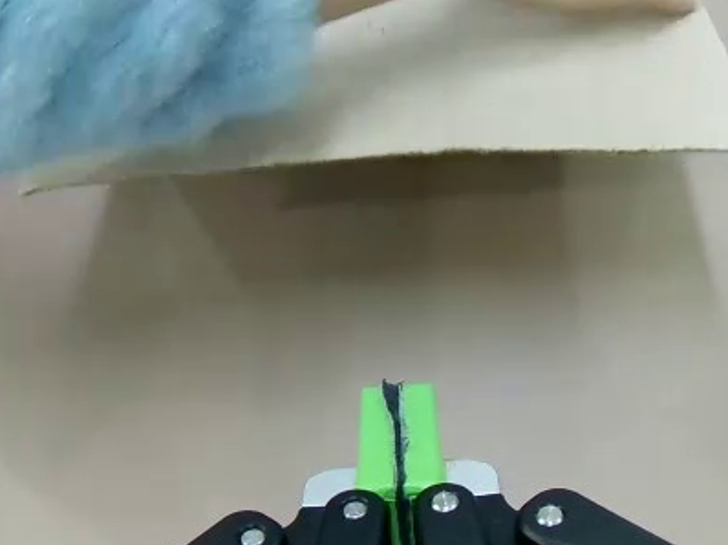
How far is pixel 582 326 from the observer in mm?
325

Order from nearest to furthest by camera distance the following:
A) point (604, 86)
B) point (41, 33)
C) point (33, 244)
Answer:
point (41, 33)
point (604, 86)
point (33, 244)

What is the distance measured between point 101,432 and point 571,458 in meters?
0.239

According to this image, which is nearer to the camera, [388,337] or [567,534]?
[567,534]

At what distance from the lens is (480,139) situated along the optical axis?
0.251 meters

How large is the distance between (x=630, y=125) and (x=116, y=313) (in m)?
0.286

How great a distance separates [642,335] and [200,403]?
23.0 cm

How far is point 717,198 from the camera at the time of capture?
0.349 m

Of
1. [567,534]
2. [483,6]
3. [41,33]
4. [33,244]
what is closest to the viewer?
[567,534]

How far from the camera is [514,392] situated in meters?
0.314

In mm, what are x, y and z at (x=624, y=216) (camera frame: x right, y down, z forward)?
(146, -30, 352)

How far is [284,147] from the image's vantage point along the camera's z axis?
27.2 cm

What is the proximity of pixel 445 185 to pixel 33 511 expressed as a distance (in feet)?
0.963

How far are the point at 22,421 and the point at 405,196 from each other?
0.255 metres

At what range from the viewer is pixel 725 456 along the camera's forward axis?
0.283 metres

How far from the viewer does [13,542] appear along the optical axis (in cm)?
30.2

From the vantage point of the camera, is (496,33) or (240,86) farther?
(496,33)

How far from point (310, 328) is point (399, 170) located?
109 mm

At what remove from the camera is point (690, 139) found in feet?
0.779

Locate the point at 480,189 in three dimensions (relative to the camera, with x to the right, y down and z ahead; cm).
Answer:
(6.6, -4.7, 37.1)

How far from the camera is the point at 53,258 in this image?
385mm

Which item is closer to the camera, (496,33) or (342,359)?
(496,33)

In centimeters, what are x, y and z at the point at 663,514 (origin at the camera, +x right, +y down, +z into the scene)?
(14.0, 11.5, 27.6)
